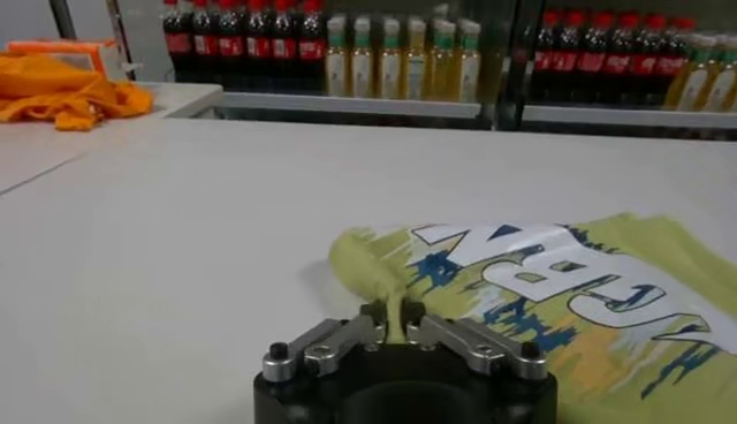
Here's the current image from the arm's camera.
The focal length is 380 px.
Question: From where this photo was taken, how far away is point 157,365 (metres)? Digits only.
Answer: 0.205

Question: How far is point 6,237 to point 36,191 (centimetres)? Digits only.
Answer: 8.3

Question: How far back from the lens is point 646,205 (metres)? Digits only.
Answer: 0.395

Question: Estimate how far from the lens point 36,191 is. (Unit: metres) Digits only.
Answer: 0.361

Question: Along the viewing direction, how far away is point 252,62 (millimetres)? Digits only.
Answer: 1026

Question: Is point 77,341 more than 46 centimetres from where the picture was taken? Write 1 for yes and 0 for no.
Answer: 0

